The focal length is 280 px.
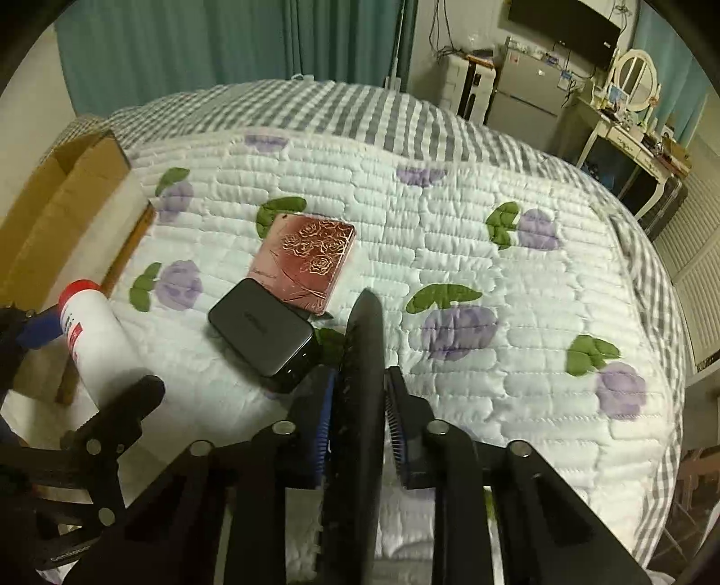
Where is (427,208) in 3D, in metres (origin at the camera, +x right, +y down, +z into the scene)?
(0.054, -0.075, 0.209)

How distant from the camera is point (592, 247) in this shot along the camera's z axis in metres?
0.178

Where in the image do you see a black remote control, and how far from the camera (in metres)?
(362, 360), 0.115 metres

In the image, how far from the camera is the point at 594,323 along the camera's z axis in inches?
5.37

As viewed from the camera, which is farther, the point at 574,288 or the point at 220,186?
the point at 220,186

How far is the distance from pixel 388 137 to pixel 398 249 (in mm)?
119

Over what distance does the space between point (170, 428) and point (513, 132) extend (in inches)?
70.92

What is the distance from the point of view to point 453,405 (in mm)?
139

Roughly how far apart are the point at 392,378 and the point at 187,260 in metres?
0.190

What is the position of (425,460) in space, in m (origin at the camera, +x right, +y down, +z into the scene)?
(0.019, 0.045, 0.068)

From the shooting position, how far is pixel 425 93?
1.473 metres

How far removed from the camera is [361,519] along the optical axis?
61 mm

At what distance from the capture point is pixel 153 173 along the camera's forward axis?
0.719ft

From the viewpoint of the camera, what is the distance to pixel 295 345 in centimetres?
14.7

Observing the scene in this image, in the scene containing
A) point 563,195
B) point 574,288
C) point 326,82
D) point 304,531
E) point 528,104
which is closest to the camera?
point 304,531

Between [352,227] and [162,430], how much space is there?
191 mm

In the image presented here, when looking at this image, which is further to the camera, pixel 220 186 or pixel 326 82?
pixel 326 82

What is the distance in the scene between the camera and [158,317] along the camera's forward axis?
0.170 m
